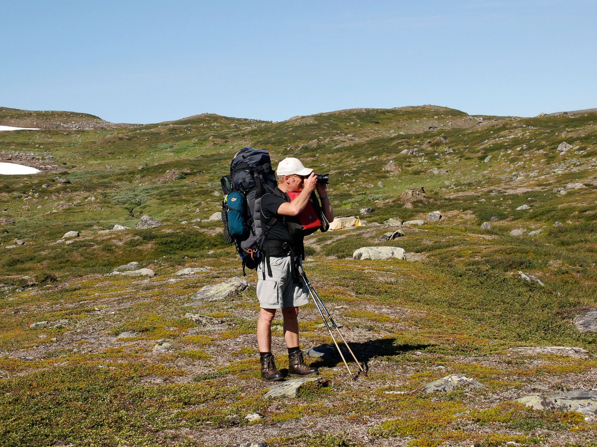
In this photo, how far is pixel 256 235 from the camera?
8865 mm

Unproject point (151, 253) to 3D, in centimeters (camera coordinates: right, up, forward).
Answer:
(-1537, -311, 4573)

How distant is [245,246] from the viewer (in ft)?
29.6

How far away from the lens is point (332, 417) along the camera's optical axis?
24.9 ft

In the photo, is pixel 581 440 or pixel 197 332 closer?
pixel 581 440

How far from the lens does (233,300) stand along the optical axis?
19.9 m

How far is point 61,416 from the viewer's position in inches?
312

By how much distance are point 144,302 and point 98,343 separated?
20.9 feet

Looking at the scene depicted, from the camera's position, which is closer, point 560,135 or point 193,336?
point 193,336

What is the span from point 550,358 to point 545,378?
194cm

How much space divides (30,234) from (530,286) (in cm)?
5939

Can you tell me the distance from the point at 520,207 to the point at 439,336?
3874cm

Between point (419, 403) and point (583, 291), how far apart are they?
16597 millimetres

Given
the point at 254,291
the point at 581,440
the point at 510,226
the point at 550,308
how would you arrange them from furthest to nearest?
the point at 510,226 → the point at 254,291 → the point at 550,308 → the point at 581,440

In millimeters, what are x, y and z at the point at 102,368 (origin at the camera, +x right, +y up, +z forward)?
(-4800, -3557, 10699)

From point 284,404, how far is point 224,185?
4.53 meters

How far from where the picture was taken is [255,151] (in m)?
9.06

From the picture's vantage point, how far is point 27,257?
1722 inches

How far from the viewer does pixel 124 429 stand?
7398 mm

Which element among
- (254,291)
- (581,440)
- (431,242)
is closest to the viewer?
(581,440)

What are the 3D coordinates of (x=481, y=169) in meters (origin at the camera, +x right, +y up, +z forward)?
(32.12, 9.47, 78.49)

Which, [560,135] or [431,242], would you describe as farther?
[560,135]

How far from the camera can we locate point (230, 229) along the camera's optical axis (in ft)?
29.7
